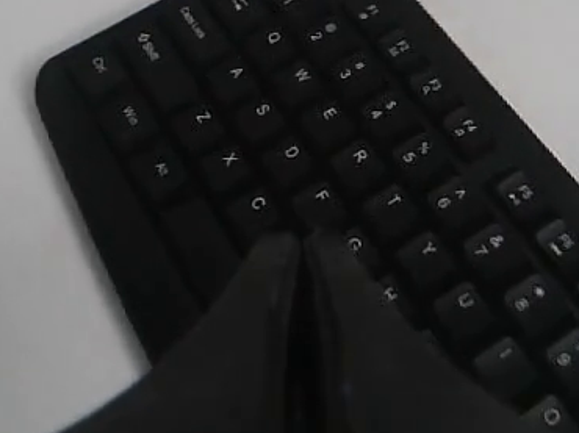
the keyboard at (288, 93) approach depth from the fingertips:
6.1in
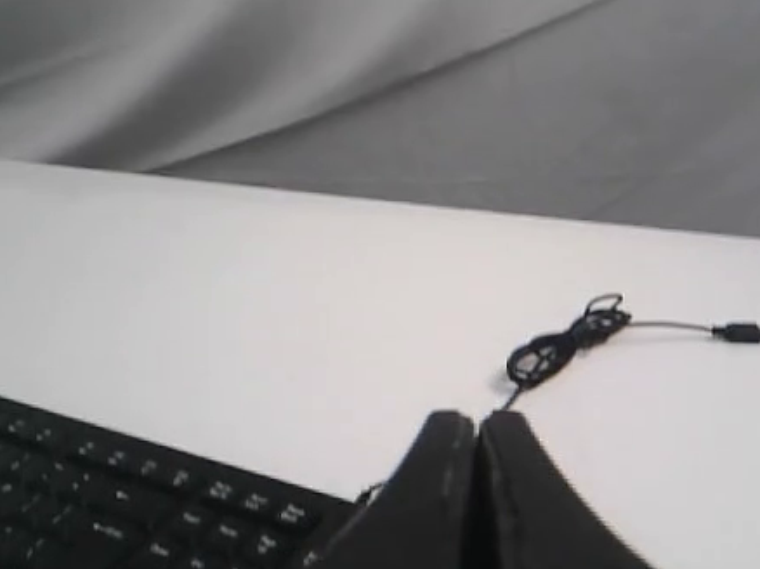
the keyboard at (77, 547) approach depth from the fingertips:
7.7in
